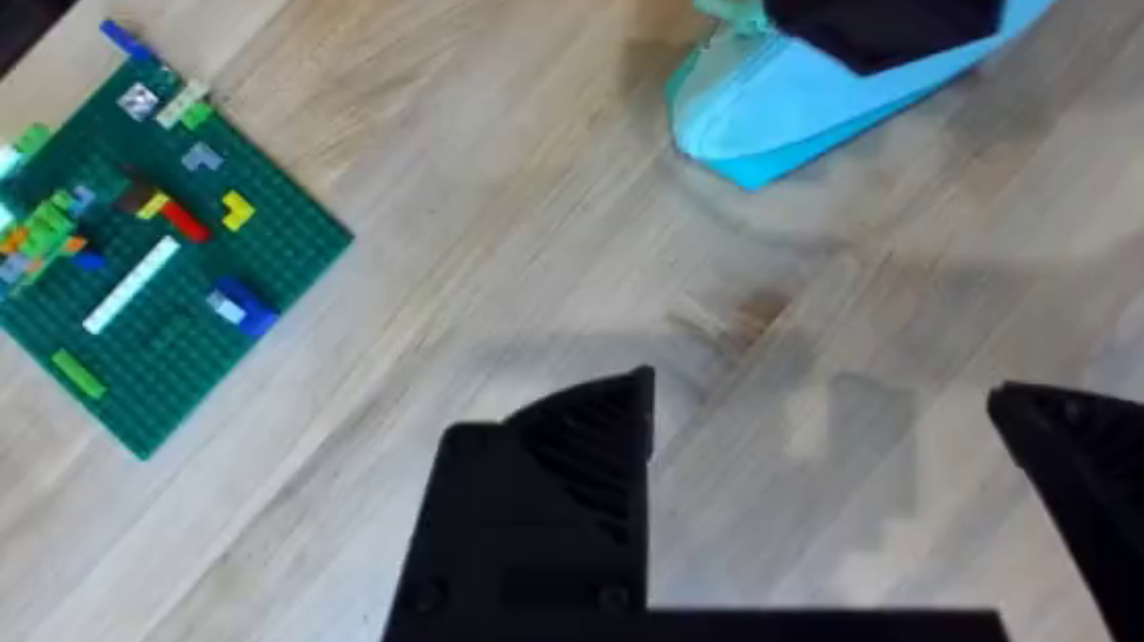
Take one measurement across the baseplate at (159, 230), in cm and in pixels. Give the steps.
True size ≈ 15.8 cm
Opposite edges: (37, 359), (245, 141)
Size in pixels = √((245 - 37)² + (359 - 141)²) = 301 px
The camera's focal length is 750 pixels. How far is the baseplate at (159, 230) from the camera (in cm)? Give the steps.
Distance = focal length × true size / size in pixels = 750 × 15.8 / 301 = 39.4 cm
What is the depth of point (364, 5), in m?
0.42
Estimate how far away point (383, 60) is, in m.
0.41
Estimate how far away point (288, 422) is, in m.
0.40
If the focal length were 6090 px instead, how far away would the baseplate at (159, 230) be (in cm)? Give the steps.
Distance = focal length × true size / size in pixels = 6090 × 15.8 / 301 = 319.7 cm
